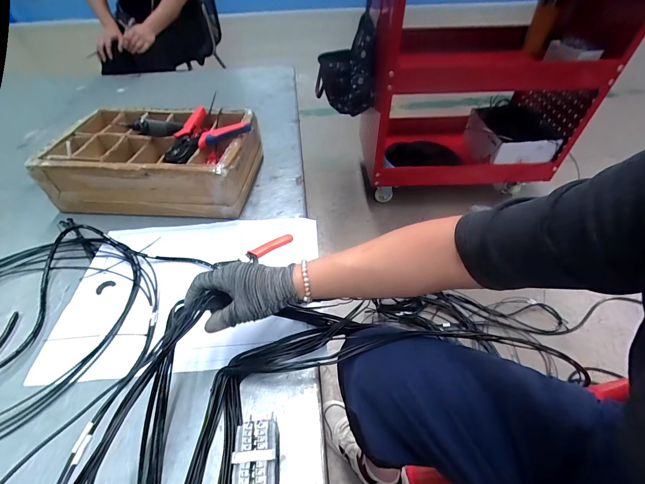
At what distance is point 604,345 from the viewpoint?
0.871 metres

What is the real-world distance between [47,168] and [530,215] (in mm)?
804

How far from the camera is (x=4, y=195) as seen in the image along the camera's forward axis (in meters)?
0.719

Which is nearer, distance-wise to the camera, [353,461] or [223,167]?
[223,167]

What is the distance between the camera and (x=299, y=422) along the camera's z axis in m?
0.380

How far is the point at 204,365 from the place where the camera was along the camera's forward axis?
431 millimetres

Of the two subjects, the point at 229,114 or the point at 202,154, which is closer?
the point at 202,154

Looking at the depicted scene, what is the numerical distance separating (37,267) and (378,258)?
2.088 ft

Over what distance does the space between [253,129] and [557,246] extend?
0.667 metres

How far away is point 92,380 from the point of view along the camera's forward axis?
423 millimetres

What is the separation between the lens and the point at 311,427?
37.7cm

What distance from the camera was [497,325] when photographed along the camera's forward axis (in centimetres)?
92.2

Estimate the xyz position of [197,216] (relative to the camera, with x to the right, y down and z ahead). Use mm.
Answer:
(-265, -54, 648)

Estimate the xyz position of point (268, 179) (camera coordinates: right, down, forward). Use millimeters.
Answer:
(-132, -151, 743)

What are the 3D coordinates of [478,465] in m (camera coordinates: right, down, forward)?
(0.182, 0.261, 0.356)

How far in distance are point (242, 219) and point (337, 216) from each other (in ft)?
2.647

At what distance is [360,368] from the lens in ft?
1.315

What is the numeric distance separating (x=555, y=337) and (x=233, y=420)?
983 mm

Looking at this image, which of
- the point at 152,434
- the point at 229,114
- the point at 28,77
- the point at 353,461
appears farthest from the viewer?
the point at 28,77

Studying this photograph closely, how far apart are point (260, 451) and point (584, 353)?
3.312ft

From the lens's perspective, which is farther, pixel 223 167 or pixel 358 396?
pixel 223 167

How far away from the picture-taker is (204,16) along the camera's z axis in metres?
1.602

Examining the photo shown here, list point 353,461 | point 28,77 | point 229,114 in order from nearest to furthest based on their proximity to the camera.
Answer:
point 353,461 < point 229,114 < point 28,77
